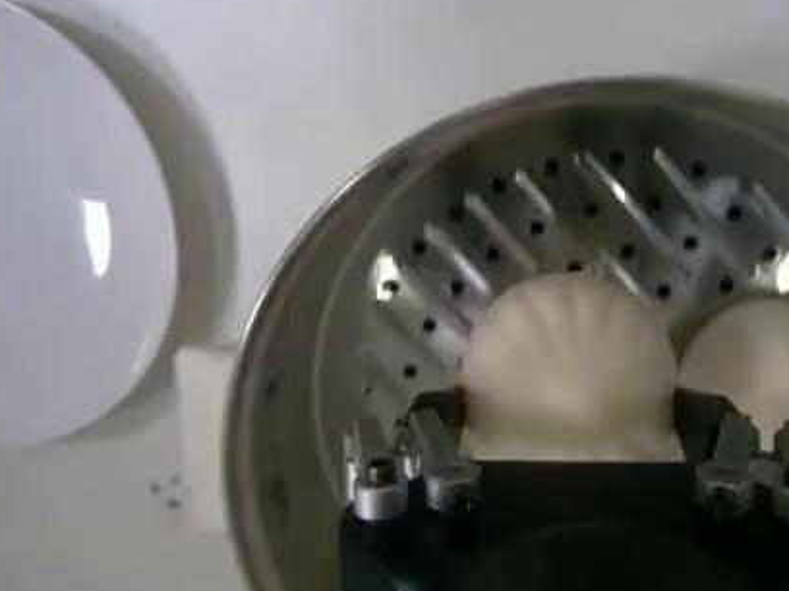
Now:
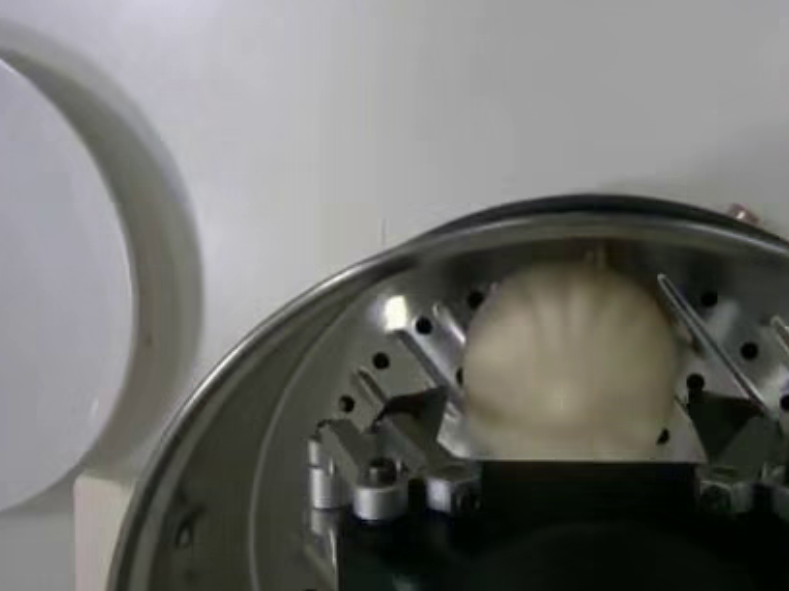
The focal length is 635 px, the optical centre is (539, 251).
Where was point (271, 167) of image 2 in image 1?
[288, 98]
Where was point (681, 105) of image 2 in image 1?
[665, 16]
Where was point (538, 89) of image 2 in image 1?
[532, 9]
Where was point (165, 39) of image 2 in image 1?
out of view
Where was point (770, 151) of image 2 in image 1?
[747, 55]
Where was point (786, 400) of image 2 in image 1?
[766, 252]
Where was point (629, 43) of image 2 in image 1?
out of view
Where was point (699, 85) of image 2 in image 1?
out of view
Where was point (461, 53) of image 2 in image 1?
out of view
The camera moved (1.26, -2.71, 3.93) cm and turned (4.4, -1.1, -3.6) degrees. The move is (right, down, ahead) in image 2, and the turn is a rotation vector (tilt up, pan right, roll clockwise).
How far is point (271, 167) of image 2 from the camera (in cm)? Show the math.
Same point in image 1: (288, 98)
Lens distortion: small
Without the rotation = (288, 98) rotated by (-4.4, 1.1, 3.6) degrees = (314, 135)
Disparity in x = 314 - 271 = 43 px
Pixels from centre = 314 - 539 = -225 px
Depth = (focal length * move right - pixels from centre * move ahead) / disparity = (635 * 1.26 - (-225) * 3.93) / 43 = (800.1 - (-884.25)) / 43 = 1684.35 / 43 = 39.2 cm
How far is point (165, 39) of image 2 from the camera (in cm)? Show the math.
Same point in image 1: out of view, so can't triangulate
Depth by eye: about 38.8 cm
